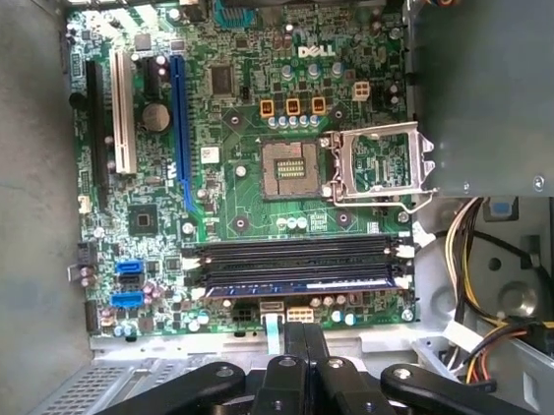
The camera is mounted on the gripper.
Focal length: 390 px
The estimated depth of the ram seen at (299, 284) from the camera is 27 cm.
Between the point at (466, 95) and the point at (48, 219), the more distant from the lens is the point at (48, 219).
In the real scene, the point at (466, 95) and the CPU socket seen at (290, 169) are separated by 12 cm, point to point.
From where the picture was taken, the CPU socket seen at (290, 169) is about 28 cm away.
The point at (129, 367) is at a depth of 28 cm.
